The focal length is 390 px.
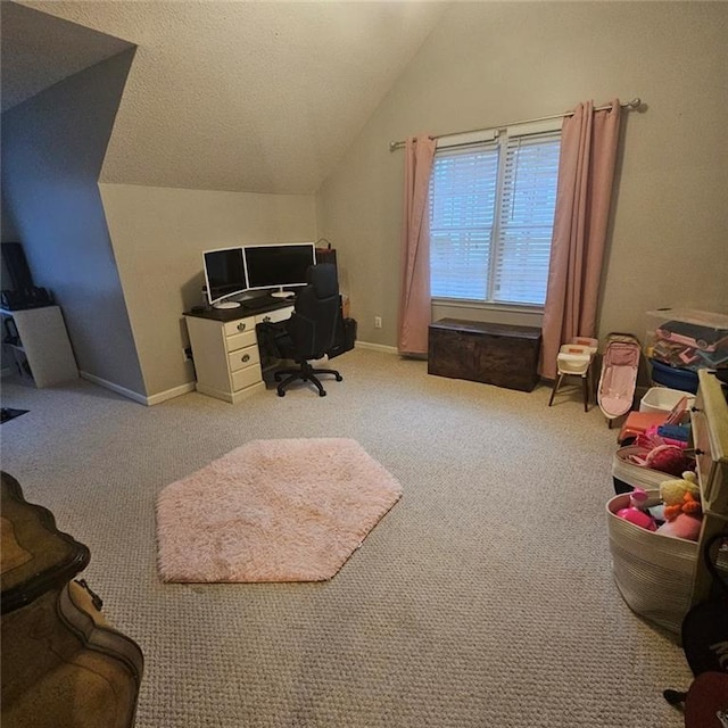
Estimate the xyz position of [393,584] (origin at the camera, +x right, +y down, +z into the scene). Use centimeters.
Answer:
(11, 85, 151)

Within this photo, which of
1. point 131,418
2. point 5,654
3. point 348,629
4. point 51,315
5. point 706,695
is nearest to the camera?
point 5,654

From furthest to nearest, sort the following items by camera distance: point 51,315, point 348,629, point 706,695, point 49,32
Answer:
point 51,315
point 49,32
point 348,629
point 706,695

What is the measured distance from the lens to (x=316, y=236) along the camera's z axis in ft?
14.1

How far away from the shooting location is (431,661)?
1240 mm

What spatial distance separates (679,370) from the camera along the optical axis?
2.44m

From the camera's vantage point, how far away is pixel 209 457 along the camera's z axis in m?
2.37

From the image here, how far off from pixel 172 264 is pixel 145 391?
1.03 metres

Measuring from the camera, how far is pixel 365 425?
106 inches

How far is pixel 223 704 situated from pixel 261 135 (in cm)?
337

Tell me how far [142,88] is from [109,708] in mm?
2701

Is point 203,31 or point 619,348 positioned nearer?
point 203,31

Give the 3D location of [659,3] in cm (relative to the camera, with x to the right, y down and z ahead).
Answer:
(177, -216, 235)

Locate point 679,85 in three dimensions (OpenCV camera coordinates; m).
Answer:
(1.93, -1.70, 2.39)

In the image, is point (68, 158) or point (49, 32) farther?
point (68, 158)

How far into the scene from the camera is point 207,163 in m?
2.96

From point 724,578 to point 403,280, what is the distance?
3008 mm

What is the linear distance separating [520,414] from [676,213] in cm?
165

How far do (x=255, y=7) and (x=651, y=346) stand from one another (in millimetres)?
3164

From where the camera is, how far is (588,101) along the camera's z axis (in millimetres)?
2607

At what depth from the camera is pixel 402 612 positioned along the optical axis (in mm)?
1398

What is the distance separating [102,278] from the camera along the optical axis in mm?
2957

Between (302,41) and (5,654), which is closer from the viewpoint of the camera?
(5,654)
